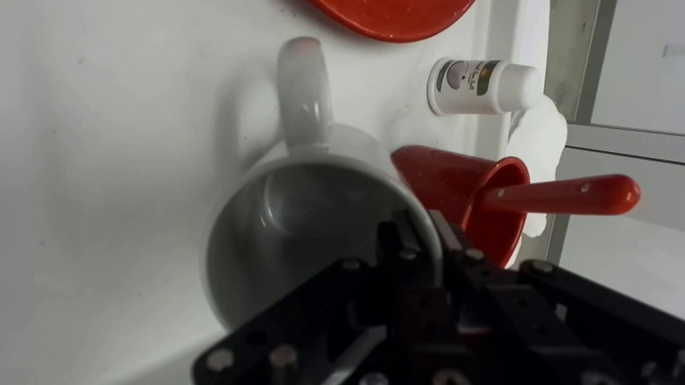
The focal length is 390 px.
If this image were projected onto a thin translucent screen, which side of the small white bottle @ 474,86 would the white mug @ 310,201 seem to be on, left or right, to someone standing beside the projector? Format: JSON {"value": "left"}
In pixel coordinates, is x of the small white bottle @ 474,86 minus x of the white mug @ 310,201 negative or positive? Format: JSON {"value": "positive"}
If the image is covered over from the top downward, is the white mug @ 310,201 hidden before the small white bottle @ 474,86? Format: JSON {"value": "no"}
